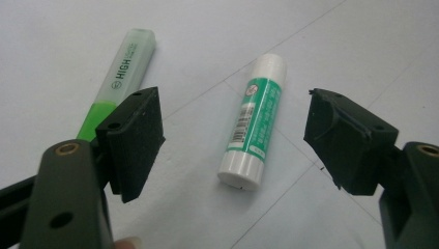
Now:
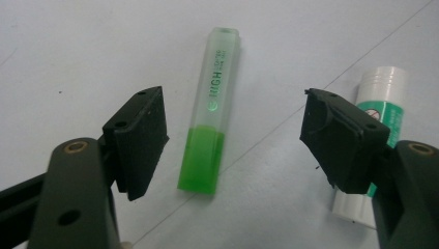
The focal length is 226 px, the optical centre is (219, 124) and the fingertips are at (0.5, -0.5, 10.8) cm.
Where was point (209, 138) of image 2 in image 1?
[108, 110]
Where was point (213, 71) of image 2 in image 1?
[124, 58]
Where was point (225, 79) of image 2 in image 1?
[133, 65]
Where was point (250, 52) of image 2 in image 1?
[164, 51]
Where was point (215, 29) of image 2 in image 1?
[133, 29]
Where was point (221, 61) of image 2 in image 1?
[131, 52]
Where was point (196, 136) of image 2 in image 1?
[95, 109]
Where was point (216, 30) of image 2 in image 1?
[134, 30]
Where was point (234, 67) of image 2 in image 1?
[145, 59]
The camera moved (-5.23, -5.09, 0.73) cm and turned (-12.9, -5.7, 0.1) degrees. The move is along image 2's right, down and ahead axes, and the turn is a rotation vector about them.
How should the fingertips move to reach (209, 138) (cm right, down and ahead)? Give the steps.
Same point in image 1: (108, 110)
Lens distortion: small
With the camera's turn undone = (108, 110) rotated by (12.9, 5.7, -0.1) degrees = (131, 59)
Disparity in y = 59 - 138 = -79 px
Pixels from centre = 59 - 124 = -65 px
Depth = (focal length * move down - pixels from centre * move ahead) / disparity = (226 * (-5.09) - (-65) * 0.73) / (-79) = (-1150.34 - (-47.45)) / (-79) = -1102.89 / (-79) = 14.0 cm
Right of the camera = (x - centre x) * depth / focal length = (209 - 219) * 14.0 / 226 = -0.6 cm
Down from the camera = (y - centre y) * depth / focal length = (138 - 124) * 14.0 / 226 = 0.9 cm
Offset = (right, down, depth) - fingertips = (-0.6, 0.9, 14.0) - (0.5, -0.5, 10.8) = (-1.1, 1.4, 3.2) cm
Between the fingers? no
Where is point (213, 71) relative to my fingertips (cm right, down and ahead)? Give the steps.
Same point in image 1: (124, 58)
Lens distortion: small
With the camera's turn undone = (124, 58) rotated by (12.9, 5.7, -0.1) degrees = (142, 2)
Disparity in x = 142 - 213 = -71 px
Pixels from centre = 142 - 219 = -77 px
Depth = (focal length * move right - pixels from centre * move ahead) / disparity = (226 * (-5.23) - (-77) * 0.73) / (-71) = (-1181.98 - (-56.21)) / (-71) = -1125.77 / (-71) = 15.9 cm
Right of the camera = (x - centre x) * depth / focal length = (213 - 219) * 15.9 / 226 = -0.4 cm
Down from the camera = (y - centre y) * depth / focal length = (71 - 124) * 15.9 / 226 = -3.7 cm
Offset = (right, down, depth) - fingertips = (-0.4, -3.7, 15.9) - (0.5, -0.5, 10.8) = (-0.9, -3.2, 5.1) cm
Between the fingers? no
